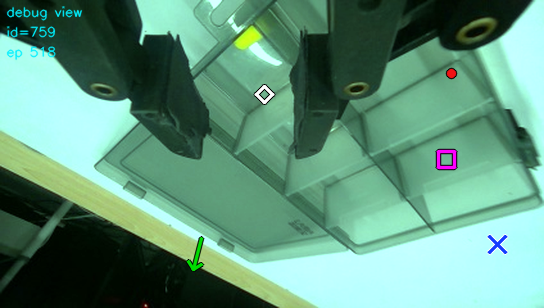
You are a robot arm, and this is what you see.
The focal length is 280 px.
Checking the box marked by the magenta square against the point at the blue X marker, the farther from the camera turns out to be the point at the blue X marker.
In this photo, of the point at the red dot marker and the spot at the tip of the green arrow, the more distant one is the spot at the tip of the green arrow.
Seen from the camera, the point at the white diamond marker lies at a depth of 188 mm.
